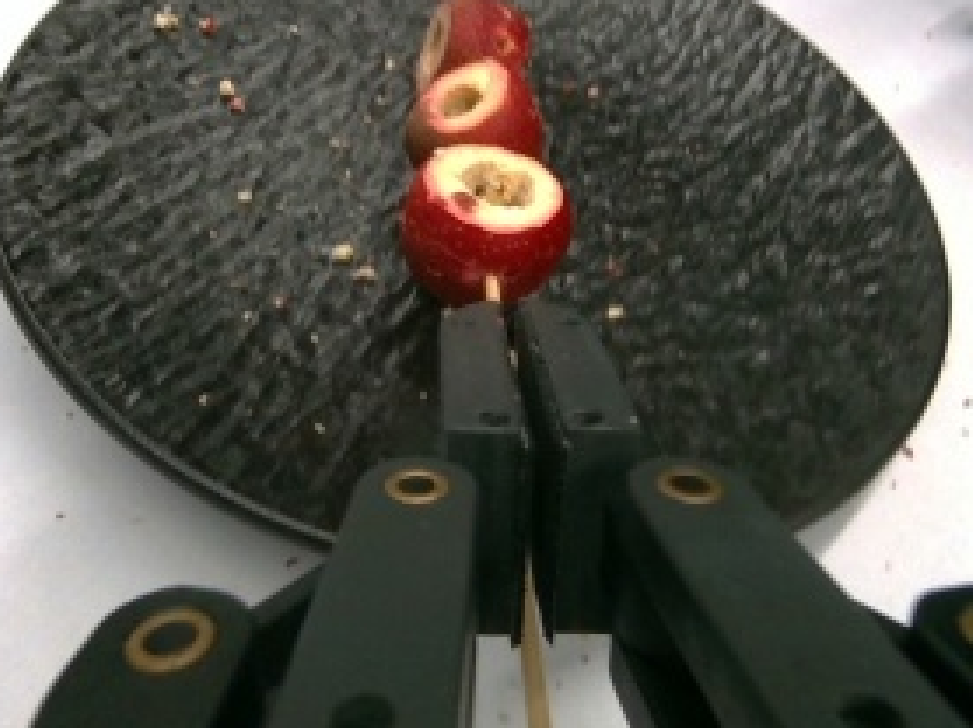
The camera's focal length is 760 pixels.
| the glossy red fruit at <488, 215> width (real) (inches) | 1.1 |
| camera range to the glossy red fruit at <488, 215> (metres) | 0.117 |
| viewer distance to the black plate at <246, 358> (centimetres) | 13.4 |
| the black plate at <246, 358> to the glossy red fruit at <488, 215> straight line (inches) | 2.0 |
